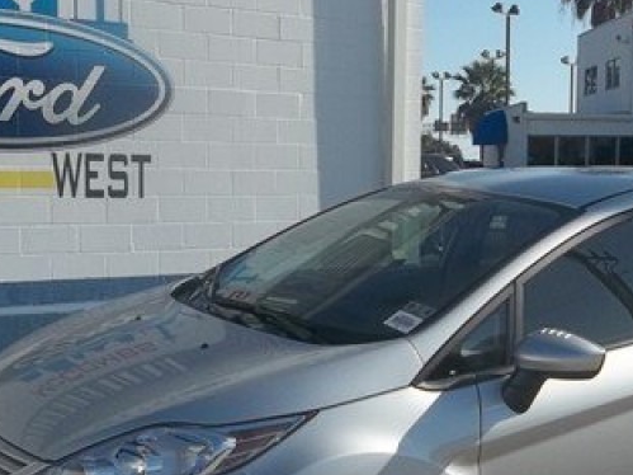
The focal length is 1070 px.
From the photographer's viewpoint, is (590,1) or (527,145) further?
(590,1)

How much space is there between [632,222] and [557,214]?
28cm

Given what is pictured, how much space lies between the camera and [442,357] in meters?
3.13

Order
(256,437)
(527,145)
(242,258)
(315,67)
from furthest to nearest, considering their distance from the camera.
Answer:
(527,145) > (315,67) > (242,258) > (256,437)

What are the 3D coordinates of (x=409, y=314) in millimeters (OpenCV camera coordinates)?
(286, 237, 3290)

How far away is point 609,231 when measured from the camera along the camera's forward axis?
3615mm

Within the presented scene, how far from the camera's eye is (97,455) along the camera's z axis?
9.29 feet

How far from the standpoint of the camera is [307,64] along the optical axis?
27.6 ft

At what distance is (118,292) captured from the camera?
7802mm

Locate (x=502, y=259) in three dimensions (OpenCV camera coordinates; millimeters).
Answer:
(600, 72, 3426)

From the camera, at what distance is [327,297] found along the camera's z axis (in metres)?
3.60

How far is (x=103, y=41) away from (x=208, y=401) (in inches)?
205

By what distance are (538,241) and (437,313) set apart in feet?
1.56

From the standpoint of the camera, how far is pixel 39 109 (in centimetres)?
746

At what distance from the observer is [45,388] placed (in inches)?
128

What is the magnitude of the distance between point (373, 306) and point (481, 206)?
2.28 feet

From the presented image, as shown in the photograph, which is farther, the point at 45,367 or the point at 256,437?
the point at 45,367

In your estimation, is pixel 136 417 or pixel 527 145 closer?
pixel 136 417

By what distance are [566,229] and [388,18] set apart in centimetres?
540

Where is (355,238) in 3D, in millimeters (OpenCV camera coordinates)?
(150, 3, 4054)

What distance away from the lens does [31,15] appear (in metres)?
7.41

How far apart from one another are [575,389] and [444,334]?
0.47 meters

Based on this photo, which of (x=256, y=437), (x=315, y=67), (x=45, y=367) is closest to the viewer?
(x=256, y=437)
